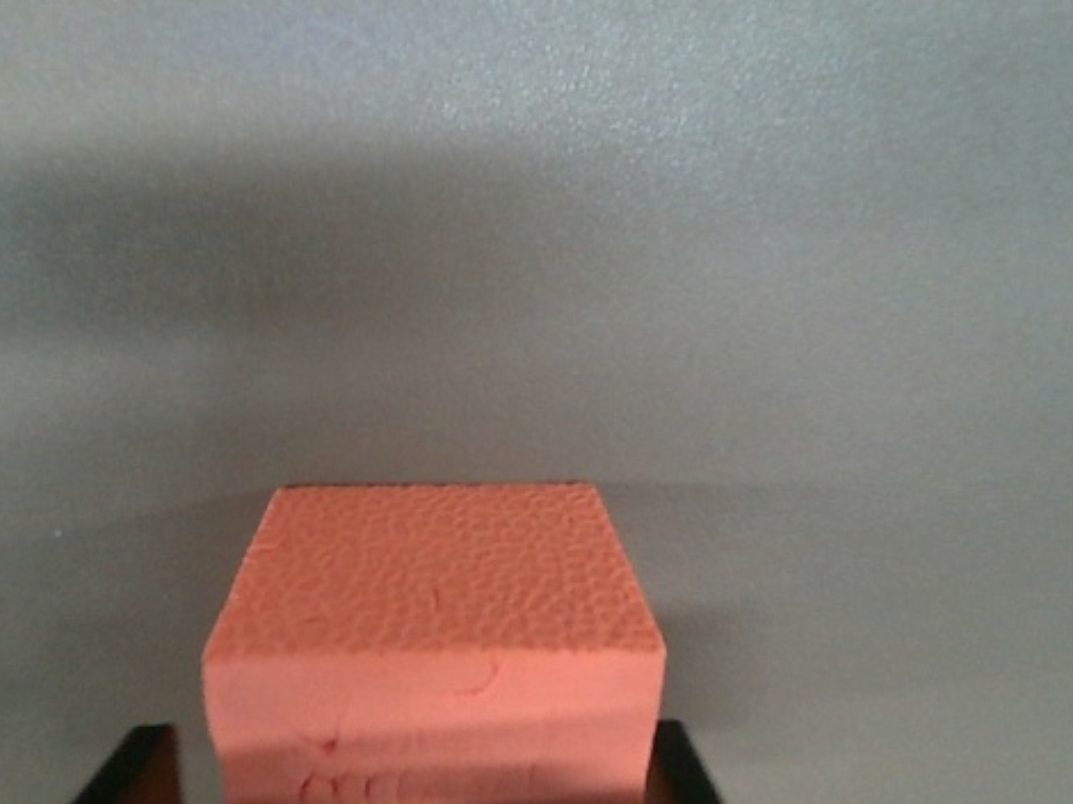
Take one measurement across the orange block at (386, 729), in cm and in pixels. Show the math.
Physical size ≈ 5.8 cm
Endpoints: (211, 729), (651, 729)
Apparent size = 651 - 211 = 440 px
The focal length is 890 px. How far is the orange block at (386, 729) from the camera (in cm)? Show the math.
Depth = focal length · physical size / apparent size = 890 · 5.8 / 440 = 11.7 cm
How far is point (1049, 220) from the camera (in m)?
0.152
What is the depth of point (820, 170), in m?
0.148
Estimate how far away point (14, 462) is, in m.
0.158
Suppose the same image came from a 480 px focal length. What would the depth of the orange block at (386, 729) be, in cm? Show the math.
Depth = focal length · physical size / apparent size = 480 · 5.8 / 440 = 6.3 cm
